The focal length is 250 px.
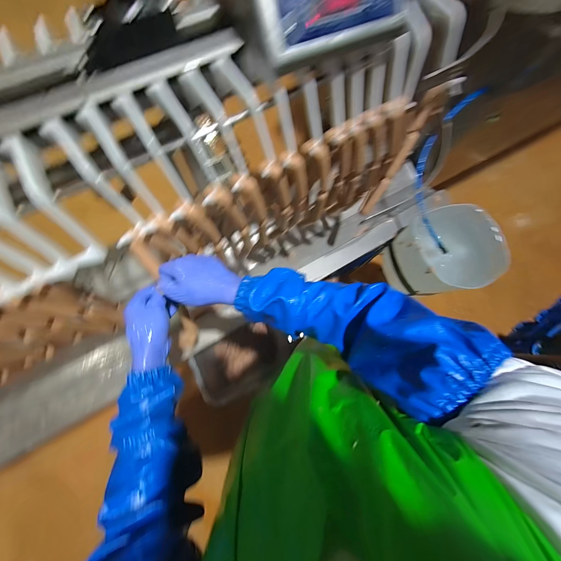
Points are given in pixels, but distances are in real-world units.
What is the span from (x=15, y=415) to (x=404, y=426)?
108.2 cm

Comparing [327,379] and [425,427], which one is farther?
[327,379]

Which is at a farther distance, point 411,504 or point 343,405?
point 343,405

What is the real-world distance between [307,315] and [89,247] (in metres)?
0.355

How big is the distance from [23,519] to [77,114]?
187.1 centimetres

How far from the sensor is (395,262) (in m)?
0.949

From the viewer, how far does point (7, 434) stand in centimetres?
71.9

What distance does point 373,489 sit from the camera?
0.599ft

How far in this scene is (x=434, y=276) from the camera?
79.4cm

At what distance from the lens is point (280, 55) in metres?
0.331

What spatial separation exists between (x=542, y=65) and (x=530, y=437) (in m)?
0.903

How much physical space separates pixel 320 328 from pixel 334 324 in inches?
0.82

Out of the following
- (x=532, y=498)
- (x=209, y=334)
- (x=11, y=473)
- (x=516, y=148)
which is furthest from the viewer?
(x=516, y=148)

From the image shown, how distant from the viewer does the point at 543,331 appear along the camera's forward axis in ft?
4.465

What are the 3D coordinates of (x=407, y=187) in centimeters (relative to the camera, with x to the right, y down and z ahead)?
(54.4, -39.6, 105.0)

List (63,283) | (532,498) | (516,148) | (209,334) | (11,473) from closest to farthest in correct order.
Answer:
(532,498), (63,283), (209,334), (11,473), (516,148)

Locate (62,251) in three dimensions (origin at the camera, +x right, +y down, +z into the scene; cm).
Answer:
(-33.4, -4.4, 37.9)

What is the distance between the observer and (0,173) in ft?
1.068

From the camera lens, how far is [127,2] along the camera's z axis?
310mm

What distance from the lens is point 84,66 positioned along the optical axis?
341 mm

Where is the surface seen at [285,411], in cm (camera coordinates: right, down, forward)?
(0.7, 18.0, 34.2)

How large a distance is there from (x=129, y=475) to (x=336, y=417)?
10.88 inches

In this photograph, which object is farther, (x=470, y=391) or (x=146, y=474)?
(x=146, y=474)
